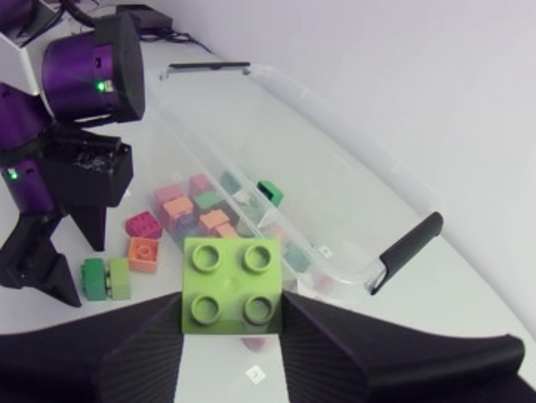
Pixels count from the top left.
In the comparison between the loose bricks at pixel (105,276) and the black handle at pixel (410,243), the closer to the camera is the black handle.
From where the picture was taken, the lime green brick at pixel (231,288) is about 4 inches away.
